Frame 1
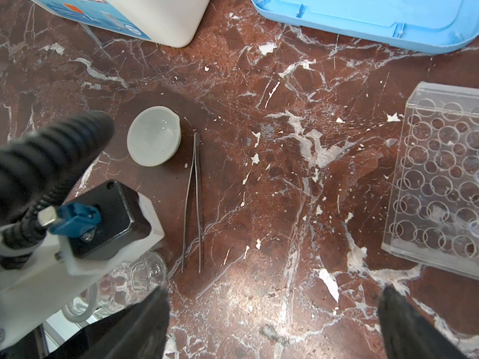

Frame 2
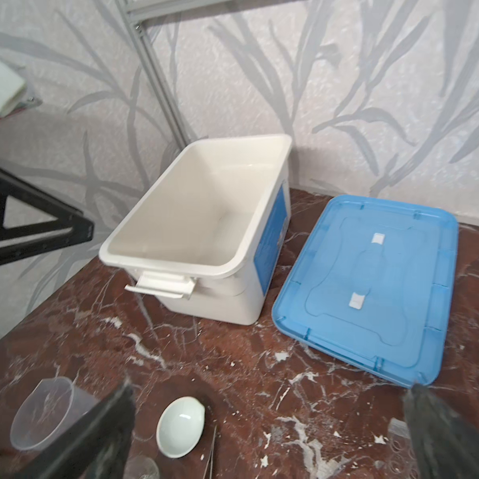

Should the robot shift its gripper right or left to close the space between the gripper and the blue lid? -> right
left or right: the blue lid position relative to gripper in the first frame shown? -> right
